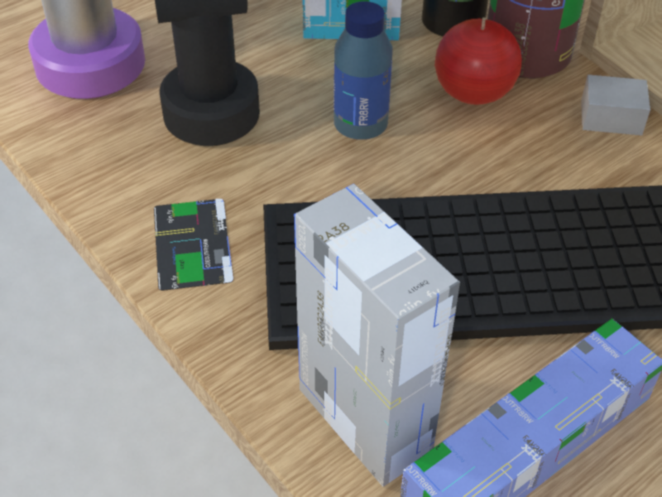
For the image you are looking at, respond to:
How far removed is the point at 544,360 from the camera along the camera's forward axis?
67.7 cm

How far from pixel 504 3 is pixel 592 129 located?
0.13 m

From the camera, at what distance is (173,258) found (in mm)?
736

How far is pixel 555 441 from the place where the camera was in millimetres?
585

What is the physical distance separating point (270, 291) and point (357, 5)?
0.775ft

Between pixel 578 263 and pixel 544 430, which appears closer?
pixel 544 430

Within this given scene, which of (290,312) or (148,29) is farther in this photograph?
(148,29)

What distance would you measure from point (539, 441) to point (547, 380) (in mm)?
45

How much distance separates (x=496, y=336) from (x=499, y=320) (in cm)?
1.2

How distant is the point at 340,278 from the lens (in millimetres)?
523

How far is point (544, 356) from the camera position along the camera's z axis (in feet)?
2.23

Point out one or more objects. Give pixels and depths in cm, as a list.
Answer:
- block (615, 104): 81.3 cm
- card (192, 244): 74.5 cm

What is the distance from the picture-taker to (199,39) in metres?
0.76

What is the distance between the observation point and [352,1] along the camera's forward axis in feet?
2.90

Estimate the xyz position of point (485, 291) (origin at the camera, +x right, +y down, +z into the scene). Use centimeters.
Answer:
(10.8, 3.0, 69.5)

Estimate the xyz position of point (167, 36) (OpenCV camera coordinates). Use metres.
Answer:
(-0.151, -0.195, 0.918)

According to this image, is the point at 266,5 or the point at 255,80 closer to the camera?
the point at 255,80

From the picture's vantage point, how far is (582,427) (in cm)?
59.4
